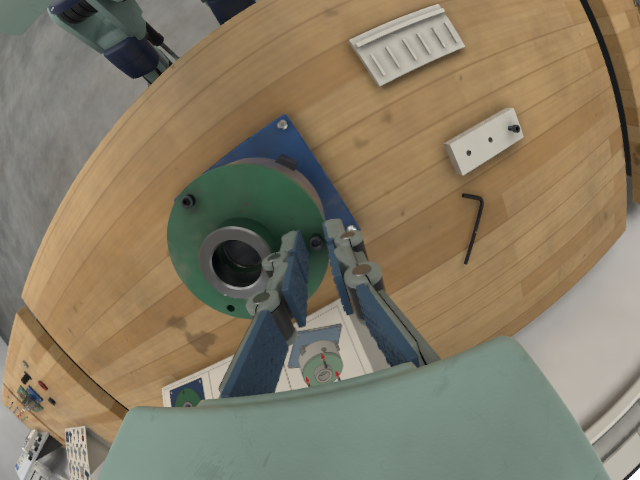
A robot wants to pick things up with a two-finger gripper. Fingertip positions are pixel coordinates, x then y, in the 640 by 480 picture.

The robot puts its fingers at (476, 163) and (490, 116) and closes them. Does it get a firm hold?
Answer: No

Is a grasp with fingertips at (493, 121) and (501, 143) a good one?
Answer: No

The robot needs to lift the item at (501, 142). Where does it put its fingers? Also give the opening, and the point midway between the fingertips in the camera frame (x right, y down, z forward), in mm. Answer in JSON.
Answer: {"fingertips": [[474, 115], [492, 162]], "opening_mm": 63, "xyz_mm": [197, -121, 265]}

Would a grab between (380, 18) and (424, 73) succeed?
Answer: Yes

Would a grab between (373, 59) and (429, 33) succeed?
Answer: No

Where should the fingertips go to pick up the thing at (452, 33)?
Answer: [[392, 10], [423, 78]]

